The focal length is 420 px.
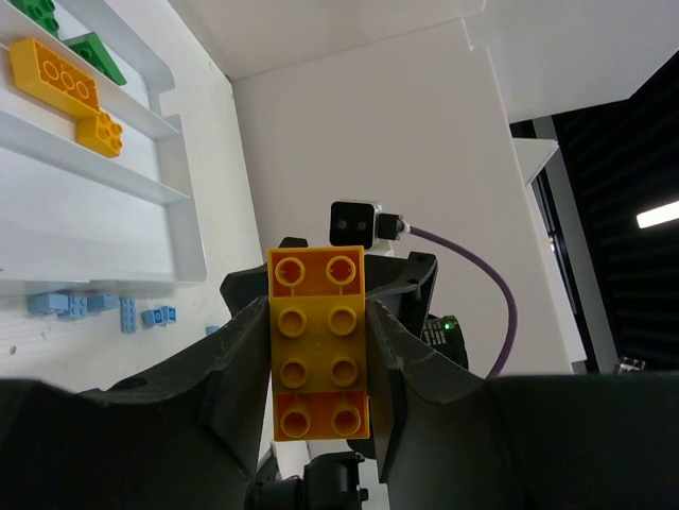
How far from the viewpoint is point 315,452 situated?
0.832 meters

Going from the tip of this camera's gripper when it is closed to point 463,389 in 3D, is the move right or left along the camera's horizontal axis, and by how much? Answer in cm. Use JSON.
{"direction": "right", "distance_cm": 2.7}

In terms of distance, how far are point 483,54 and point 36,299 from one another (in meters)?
0.882

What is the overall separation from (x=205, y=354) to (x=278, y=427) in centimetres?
5.6

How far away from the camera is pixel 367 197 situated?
852 mm

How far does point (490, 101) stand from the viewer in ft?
2.753

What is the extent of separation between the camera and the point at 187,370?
8.3 centimetres

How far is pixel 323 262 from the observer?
13.8 centimetres

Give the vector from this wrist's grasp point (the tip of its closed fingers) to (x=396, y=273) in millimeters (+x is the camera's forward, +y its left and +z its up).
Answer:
(165, -47, 7)

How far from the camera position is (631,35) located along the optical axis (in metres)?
1.048

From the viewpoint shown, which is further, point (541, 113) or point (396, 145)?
point (541, 113)

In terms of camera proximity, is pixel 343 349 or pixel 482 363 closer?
pixel 343 349

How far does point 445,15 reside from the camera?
32.88 inches

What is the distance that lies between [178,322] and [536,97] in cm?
128.7

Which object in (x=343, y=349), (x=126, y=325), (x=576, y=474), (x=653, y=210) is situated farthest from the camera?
(x=653, y=210)

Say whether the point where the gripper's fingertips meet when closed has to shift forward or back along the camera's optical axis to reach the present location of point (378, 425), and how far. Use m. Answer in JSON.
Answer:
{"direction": "back", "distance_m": 0.042}

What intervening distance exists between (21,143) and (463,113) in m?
0.764

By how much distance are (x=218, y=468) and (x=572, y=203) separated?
13.595 feet

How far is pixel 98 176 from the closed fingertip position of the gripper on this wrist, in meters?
0.303

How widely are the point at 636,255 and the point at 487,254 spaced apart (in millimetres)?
3032

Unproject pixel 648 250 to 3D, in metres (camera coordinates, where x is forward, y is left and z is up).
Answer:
(3.003, -2.248, 0.078)

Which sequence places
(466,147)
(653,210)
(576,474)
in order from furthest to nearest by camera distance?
(653,210)
(466,147)
(576,474)

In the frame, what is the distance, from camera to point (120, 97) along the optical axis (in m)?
0.386

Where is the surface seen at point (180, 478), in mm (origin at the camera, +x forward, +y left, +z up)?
(64, 25, -34)

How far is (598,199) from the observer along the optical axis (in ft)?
11.221

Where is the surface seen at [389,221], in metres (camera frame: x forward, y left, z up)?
(0.356, -0.041, 0.034)

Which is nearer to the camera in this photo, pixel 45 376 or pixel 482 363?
pixel 45 376
